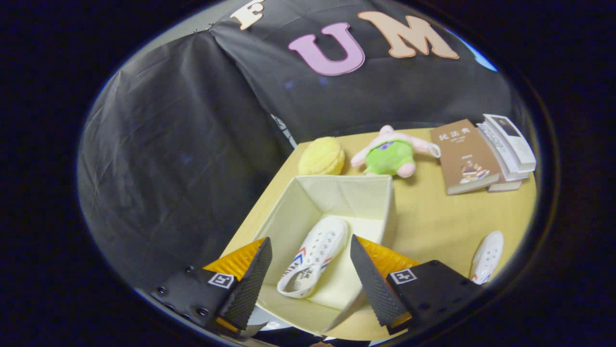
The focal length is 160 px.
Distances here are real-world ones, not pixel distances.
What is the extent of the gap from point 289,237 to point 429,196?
343 mm

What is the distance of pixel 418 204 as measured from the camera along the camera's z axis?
1.012ft

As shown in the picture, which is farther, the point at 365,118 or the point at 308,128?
the point at 308,128

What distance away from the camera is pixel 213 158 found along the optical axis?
573mm

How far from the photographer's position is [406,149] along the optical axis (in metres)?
0.323

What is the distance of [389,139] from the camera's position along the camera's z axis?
353 mm

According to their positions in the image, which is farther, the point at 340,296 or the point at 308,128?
the point at 308,128

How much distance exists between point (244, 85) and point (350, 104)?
0.559m

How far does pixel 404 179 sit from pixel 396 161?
0.273 feet

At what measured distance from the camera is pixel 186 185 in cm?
48.6

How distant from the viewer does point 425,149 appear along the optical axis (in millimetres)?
337

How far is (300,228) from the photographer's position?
32.5cm

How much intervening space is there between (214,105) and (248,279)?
765mm

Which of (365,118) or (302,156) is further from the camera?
(365,118)

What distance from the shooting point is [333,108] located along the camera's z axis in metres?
0.680

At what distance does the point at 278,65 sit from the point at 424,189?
0.826m

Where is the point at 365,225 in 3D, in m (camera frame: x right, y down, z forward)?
(0.120, 0.117, 0.323)

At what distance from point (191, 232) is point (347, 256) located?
0.609m

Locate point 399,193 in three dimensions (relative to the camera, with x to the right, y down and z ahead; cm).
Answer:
(22.2, 3.9, 35.8)

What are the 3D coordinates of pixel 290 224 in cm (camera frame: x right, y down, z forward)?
(-4.3, 10.2, 29.9)

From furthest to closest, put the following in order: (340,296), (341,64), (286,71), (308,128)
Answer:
(308,128), (286,71), (341,64), (340,296)

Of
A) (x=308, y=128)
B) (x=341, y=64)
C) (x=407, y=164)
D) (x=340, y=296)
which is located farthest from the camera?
(x=308, y=128)

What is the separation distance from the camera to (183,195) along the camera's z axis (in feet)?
1.551
